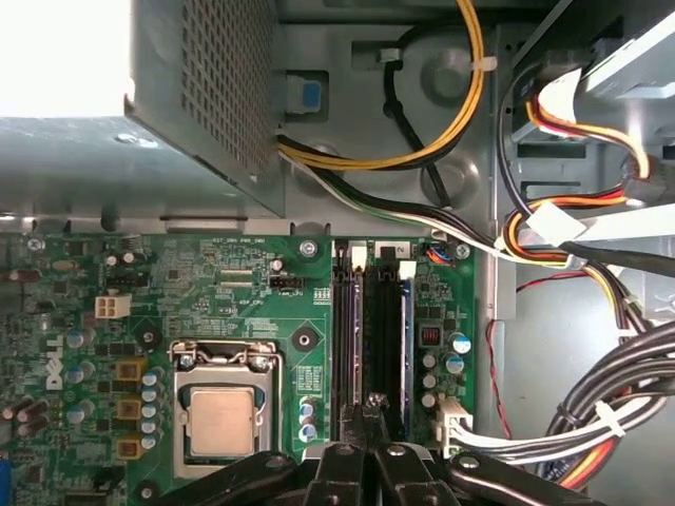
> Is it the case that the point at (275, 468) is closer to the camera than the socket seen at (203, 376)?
Yes.
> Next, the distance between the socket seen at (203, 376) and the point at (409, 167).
133 mm.
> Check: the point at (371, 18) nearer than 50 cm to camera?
Yes.
